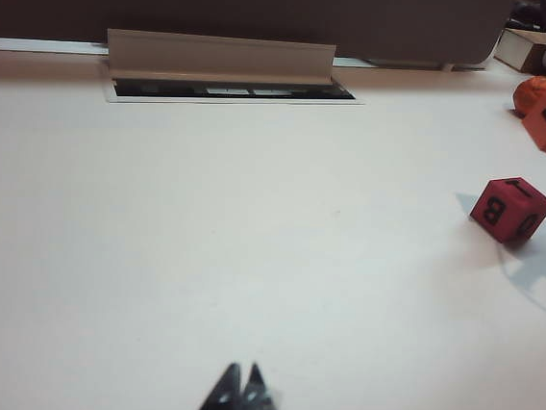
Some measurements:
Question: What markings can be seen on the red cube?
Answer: It has black characters on its faces, including one that looks like a B.

Question: What distance separates the surface at 274,59 from the camera? (Unit: millimeters)
Answer: 723

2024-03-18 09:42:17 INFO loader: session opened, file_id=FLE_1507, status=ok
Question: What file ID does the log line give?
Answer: FLE_1507

Question: Give me the direct distance from the surface at 274,59 to the red-pink block at 510,208. (Unit: millimeters)
Answer: 439

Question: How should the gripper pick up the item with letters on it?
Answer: Close the jaws gently on two opposite flat faces and lift it straight up.

Question: Is it the case that the red-pink block at 510,208 lies farther from the camera than the surface at 163,37?
Answer: nope

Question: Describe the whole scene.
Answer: A mostly empty white tabletop fills the view, with a red cube at the right edge and orange-red objects partly visible above it. At the back there is a rectangular opening in the table with a raised flap, below a large dark panel. The dark tips of a gripper show at the bottom.

Question: How far into the scene is the surface at 381,161, counting from the camera? (Unit: millimeters)
Answer: 574

